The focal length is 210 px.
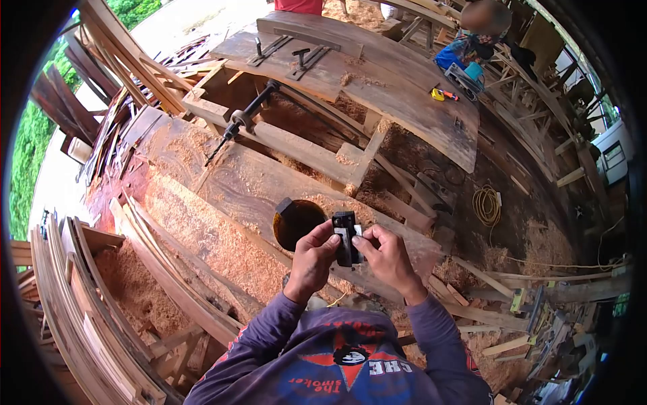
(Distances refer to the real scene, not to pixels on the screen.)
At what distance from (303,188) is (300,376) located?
0.64 m

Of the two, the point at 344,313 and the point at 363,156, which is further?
the point at 363,156

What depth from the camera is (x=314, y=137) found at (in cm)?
161.5

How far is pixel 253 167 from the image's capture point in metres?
0.81

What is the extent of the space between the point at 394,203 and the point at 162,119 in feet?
5.30

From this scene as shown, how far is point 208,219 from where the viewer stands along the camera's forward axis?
1.48 meters

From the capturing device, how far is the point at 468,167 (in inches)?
31.31

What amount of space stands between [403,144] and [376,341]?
166.2cm

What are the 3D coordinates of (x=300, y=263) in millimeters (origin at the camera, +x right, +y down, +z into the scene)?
(-43, 97, 347)

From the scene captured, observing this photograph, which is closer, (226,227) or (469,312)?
(469,312)

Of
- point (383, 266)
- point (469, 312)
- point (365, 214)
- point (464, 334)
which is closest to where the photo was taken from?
point (383, 266)

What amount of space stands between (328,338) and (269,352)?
0.420 ft

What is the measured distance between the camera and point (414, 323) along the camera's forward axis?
0.34 meters

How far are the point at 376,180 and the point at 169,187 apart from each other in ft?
6.08

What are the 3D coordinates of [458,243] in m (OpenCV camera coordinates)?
(1.159, 0.315, 1.511)

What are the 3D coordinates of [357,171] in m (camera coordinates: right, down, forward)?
(0.121, -0.136, 0.778)

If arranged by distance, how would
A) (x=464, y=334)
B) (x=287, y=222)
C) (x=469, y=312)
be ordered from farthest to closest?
(x=464, y=334) → (x=469, y=312) → (x=287, y=222)

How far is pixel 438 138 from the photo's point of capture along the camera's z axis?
80.6 centimetres

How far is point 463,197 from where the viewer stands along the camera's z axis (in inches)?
65.25

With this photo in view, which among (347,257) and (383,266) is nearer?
(383,266)

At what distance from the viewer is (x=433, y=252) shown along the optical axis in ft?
2.46

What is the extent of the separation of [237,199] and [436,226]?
1.11m

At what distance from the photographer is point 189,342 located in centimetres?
100.9
